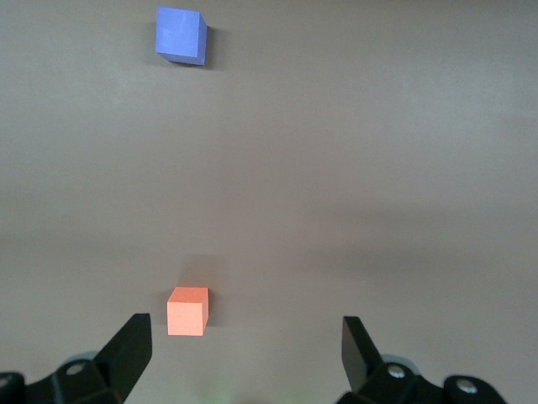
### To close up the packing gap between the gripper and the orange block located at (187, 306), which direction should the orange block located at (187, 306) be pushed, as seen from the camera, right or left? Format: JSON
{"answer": "right"}

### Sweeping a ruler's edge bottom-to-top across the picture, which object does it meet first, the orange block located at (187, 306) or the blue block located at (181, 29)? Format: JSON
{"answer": "the orange block"}

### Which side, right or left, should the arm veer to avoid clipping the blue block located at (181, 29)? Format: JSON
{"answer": "right"}

